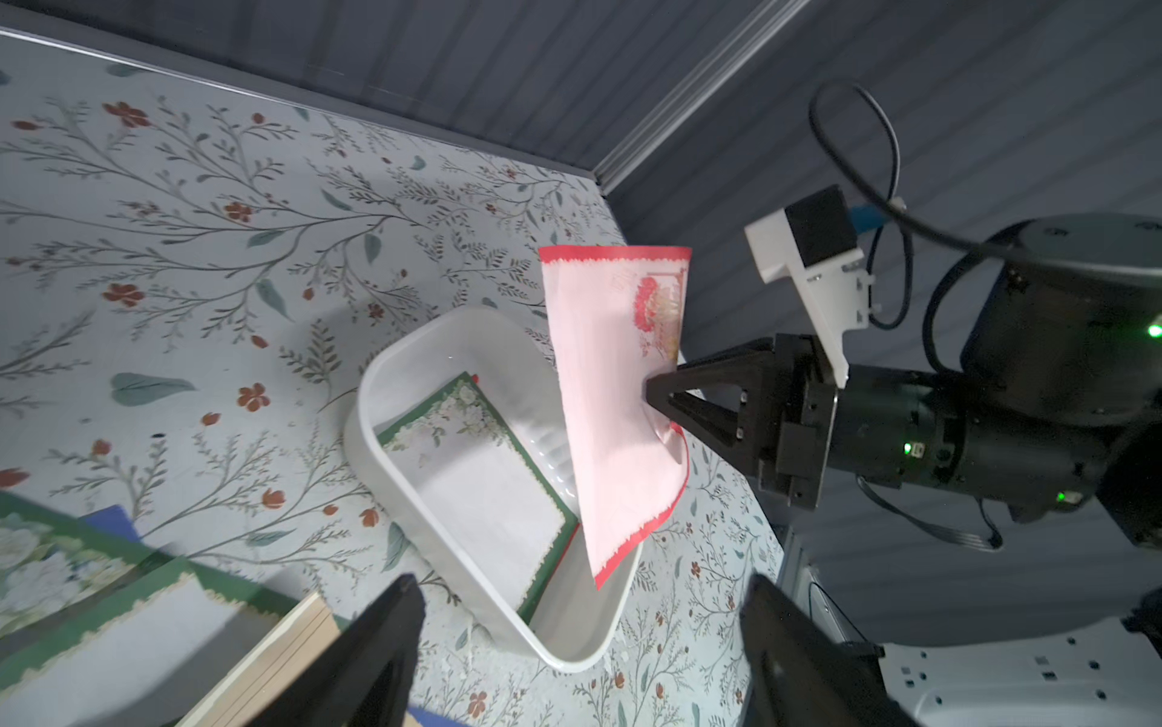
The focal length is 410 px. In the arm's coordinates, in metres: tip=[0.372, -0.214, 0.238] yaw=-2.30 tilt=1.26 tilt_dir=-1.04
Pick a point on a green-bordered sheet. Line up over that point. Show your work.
Green-bordered sheet: at (491, 486)
Where the gripper would land: (299, 656)
Gap right in the image ≈ 0.100 m
Gap up in the image ≈ 0.116 m
Image right, in the arm's axes = (cos(yaw), sin(yaw)) = (cos(-2.30), sin(-2.30)) = (-0.666, -0.746)
Image up, in the arm's axes = (-sin(yaw), cos(yaw)) = (0.746, -0.666)
Move = gap right × image right + gap up × image up = 0.100 × (-0.666, -0.746) + 0.116 × (0.746, -0.666) = (0.020, -0.152) m
Target = tip + move = (0.372, -0.214) + (0.020, -0.152) = (0.392, -0.366) m
Length of the move = √(0.020² + (-0.152)²) = 0.153 m
Already lined up (within 0.02 m)? 0.153 ≥ 0.02, so no
